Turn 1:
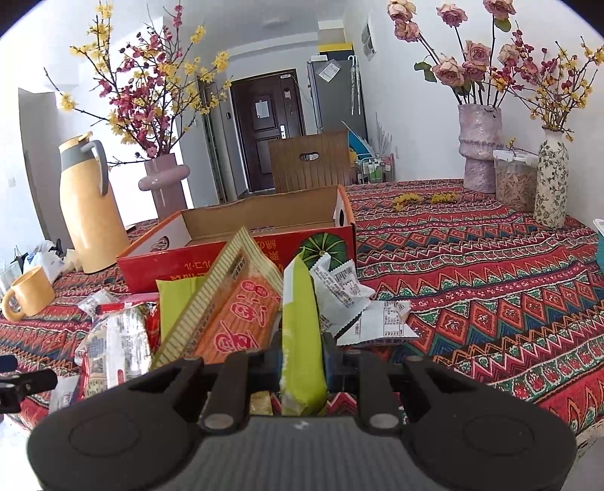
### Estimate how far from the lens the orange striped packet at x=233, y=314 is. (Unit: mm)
204 millimeters

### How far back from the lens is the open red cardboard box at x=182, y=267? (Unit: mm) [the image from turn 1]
330 millimeters

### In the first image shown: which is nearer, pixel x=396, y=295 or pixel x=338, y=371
pixel x=338, y=371

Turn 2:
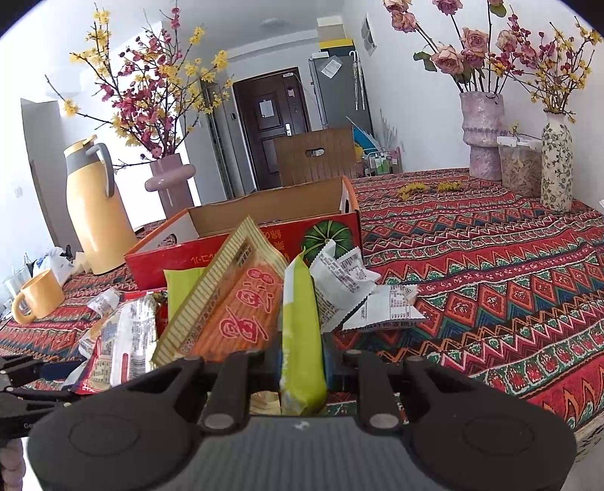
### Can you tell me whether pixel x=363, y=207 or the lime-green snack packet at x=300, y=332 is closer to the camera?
the lime-green snack packet at x=300, y=332

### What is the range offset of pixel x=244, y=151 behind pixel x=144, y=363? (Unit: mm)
4190 millimeters

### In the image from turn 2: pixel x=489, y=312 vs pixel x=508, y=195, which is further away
pixel x=508, y=195

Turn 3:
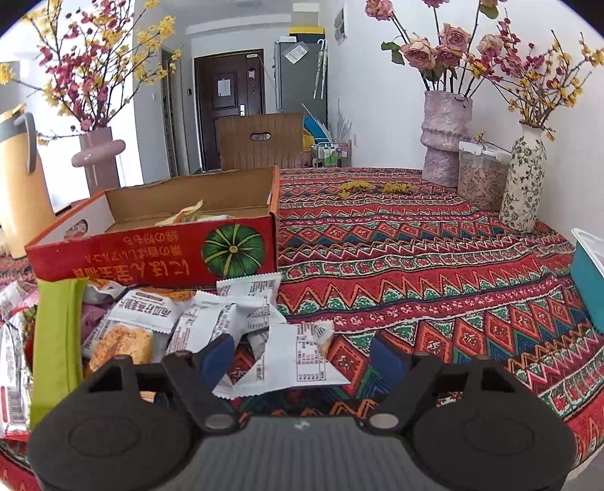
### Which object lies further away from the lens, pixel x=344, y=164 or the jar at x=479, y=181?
pixel x=344, y=164

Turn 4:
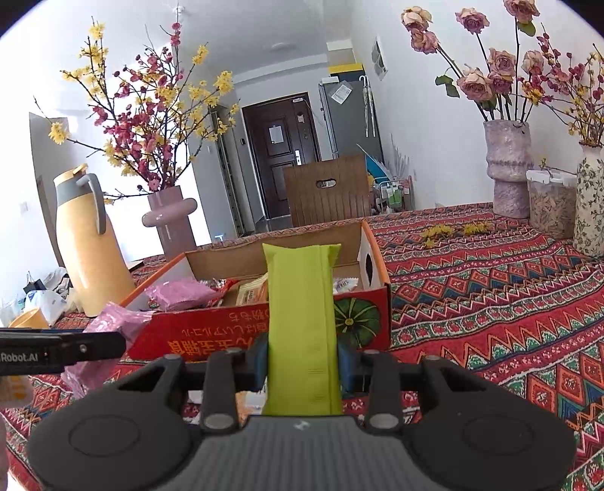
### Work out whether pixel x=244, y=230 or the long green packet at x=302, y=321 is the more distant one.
pixel x=244, y=230

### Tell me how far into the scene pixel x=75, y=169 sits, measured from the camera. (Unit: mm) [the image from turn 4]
394 millimeters

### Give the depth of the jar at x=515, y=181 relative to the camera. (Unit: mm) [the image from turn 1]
444 millimeters

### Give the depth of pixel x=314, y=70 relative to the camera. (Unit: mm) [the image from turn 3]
2471 millimeters

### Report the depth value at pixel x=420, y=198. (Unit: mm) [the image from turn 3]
504 millimeters

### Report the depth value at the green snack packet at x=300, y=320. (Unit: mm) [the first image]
122 millimeters

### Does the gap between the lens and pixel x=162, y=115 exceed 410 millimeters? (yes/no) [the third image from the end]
yes

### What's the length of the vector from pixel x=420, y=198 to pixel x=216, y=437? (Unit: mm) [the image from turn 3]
548 millimeters

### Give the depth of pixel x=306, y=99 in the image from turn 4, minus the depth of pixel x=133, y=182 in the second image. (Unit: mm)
1576 millimeters

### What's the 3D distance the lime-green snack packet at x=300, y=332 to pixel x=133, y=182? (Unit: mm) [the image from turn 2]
3230 millimeters

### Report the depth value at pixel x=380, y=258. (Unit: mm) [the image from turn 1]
364 millimeters

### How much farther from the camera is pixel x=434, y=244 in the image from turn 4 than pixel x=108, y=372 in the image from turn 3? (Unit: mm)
399 millimeters

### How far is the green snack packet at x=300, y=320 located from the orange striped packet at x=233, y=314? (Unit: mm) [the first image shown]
97 millimeters

